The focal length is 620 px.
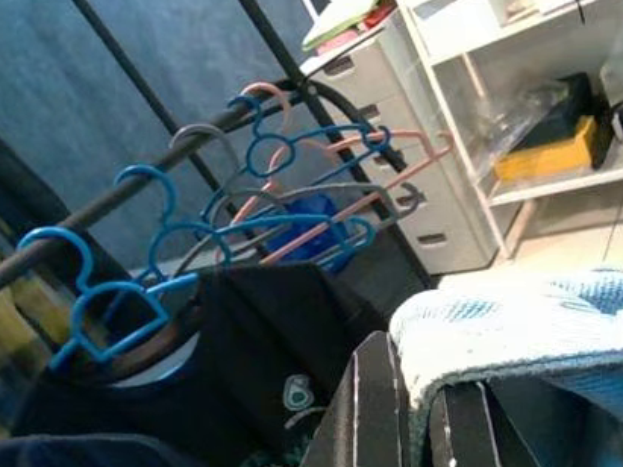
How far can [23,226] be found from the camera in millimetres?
631

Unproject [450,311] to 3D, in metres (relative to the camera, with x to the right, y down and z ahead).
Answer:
(0.023, 0.013, 0.098)

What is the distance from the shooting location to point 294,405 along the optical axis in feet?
1.934

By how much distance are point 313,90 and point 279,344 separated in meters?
0.328

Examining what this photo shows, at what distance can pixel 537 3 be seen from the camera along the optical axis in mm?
1436

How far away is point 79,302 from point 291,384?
0.670 feet

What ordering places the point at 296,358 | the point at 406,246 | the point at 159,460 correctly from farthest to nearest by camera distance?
the point at 406,246
the point at 296,358
the point at 159,460

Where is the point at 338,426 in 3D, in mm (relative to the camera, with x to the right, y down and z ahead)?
(3, 25, 77)

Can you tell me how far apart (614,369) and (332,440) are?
0.043m

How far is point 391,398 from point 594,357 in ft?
0.092

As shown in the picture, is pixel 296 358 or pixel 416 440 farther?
pixel 296 358

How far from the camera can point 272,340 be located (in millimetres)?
571

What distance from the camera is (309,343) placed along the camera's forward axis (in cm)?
57.1

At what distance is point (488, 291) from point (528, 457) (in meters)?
0.038

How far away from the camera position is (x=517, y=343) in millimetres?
82

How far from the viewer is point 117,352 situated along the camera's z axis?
1.825 feet

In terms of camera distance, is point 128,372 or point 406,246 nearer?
point 128,372

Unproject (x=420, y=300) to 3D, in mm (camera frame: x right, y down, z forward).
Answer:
(19, 12, 106)

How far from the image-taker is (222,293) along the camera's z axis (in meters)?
0.555

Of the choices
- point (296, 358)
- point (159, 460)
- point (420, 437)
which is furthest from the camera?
point (296, 358)

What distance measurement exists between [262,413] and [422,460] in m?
0.530

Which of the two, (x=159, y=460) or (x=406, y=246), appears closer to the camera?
(x=159, y=460)

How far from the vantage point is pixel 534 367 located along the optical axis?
0.257ft
